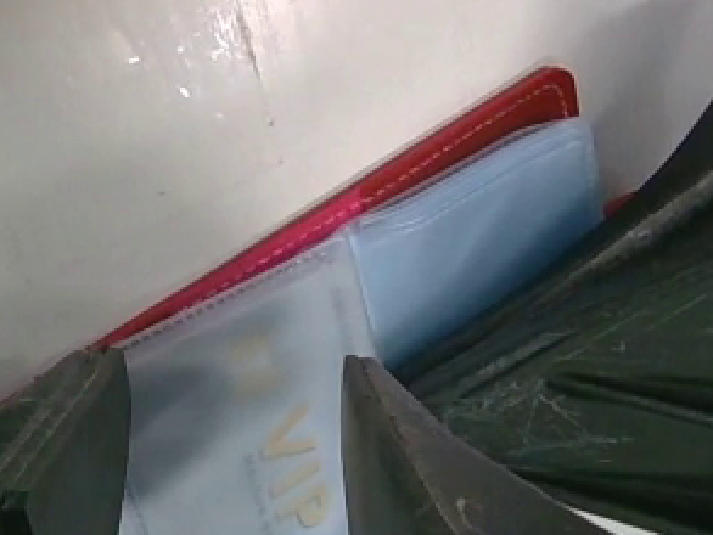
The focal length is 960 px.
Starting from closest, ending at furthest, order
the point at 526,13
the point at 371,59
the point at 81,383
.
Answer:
the point at 81,383
the point at 371,59
the point at 526,13

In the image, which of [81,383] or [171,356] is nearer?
[81,383]

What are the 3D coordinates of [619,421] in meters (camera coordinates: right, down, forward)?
(0.049, 0.029, 0.186)

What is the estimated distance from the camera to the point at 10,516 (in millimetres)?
81

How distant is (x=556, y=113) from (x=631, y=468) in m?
0.075

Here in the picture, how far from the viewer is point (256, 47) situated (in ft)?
0.523

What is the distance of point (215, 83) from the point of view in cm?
15.6

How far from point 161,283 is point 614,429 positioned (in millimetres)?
90

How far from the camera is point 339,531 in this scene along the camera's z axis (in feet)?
0.646

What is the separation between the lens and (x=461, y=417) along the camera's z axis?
0.610 ft

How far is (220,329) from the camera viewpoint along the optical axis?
16.3cm

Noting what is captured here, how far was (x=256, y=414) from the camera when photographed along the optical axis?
0.566 ft

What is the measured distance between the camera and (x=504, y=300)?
19.7 centimetres

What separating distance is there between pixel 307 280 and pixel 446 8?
0.193ft

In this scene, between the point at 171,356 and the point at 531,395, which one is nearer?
the point at 171,356

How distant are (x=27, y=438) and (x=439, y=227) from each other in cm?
10.3

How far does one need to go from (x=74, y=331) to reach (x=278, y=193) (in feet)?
0.144

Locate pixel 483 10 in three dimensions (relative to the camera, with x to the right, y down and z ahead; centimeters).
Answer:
(2.4, -5.0, 18.9)

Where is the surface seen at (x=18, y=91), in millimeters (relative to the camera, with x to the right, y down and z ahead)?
(-50, -26, 136)

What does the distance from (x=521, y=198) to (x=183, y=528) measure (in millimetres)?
92

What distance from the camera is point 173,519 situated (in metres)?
0.168

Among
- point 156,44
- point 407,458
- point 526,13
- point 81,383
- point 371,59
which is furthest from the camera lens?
point 526,13

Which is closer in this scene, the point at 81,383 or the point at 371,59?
the point at 81,383
